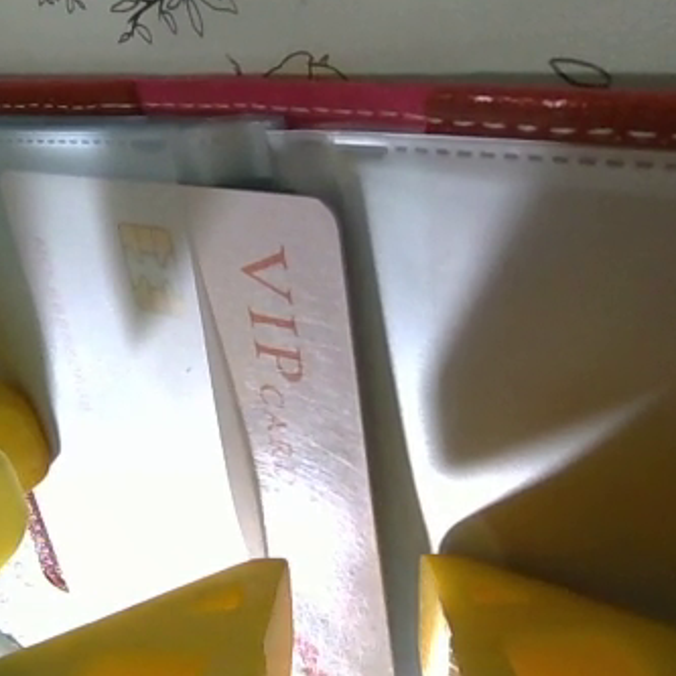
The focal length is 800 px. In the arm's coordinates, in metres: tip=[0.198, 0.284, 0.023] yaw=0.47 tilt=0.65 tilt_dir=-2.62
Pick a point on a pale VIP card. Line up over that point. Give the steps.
Pale VIP card: at (281, 378)
Going straight down, the gripper lands at: (382, 569)
Gap right in the image ≈ -0.013 m
Gap up in the image ≈ 0.023 m
Image right, in the arm's axes = (cos(yaw), sin(yaw)) = (cos(0.47), sin(0.47)) = (0.892, 0.453)
Image up, in the arm's axes = (-sin(yaw), cos(yaw)) = (-0.453, 0.892)
Move = gap right × image right + gap up × image up = -0.013 × (0.892, 0.453) + 0.023 × (-0.453, 0.892) = (-0.022, 0.015) m
Goal = tip + move = (0.198, 0.284) + (-0.022, 0.015) = (0.176, 0.299) m
Distance to move = √((-0.022)² + 0.015²) = 0.027 m
Lined up already (within 0.02 m)? 0.027 ≥ 0.02, so no
